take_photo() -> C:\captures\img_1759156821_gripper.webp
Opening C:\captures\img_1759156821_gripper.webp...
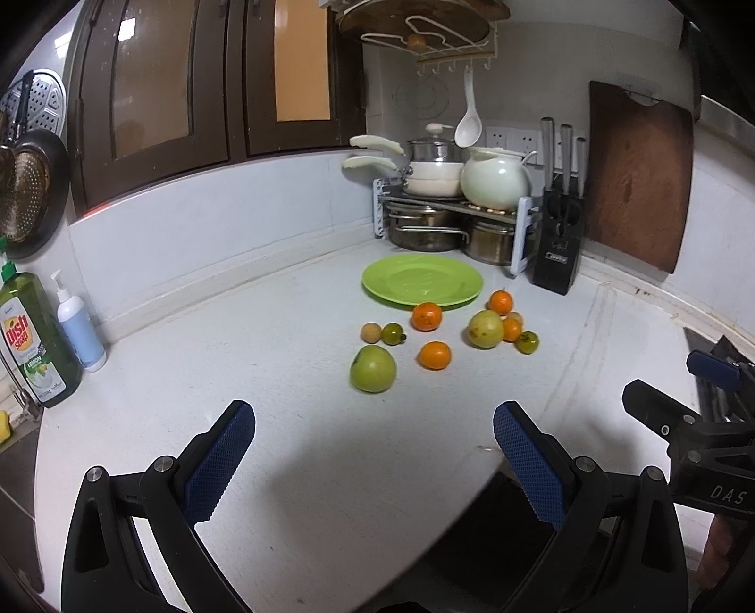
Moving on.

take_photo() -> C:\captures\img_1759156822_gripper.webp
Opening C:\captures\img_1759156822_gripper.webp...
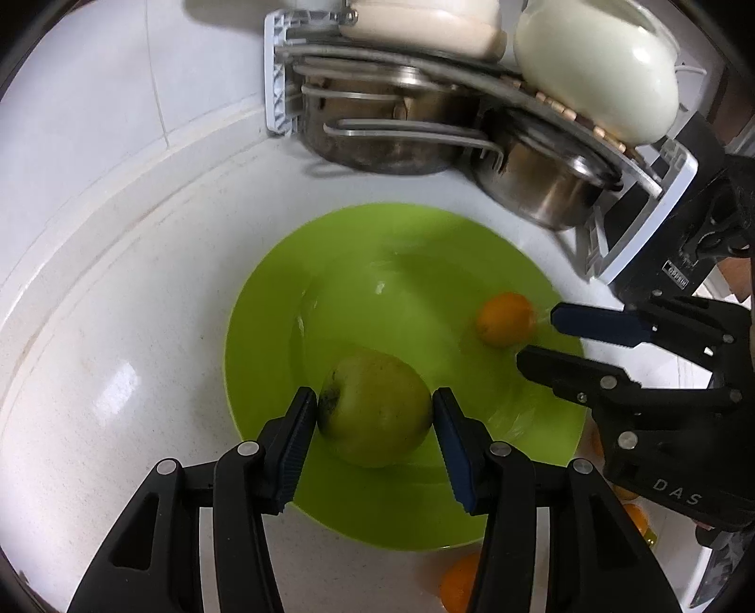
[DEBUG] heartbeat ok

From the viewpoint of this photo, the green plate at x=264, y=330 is fifteen centimetres away.
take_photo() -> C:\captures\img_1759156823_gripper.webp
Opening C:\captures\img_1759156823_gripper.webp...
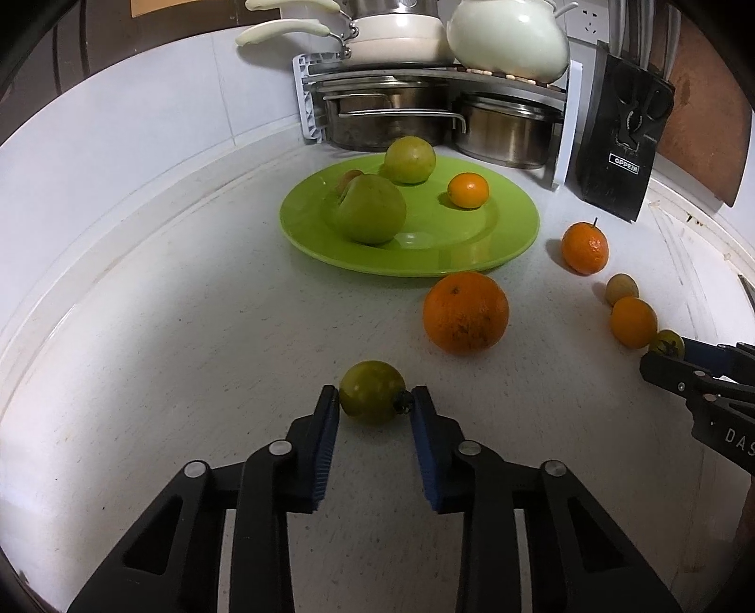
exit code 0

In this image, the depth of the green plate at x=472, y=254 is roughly eighteen centimetres.
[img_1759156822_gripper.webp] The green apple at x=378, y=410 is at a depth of ten centimetres.
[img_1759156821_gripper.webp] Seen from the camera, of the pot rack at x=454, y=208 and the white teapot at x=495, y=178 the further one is the pot rack.
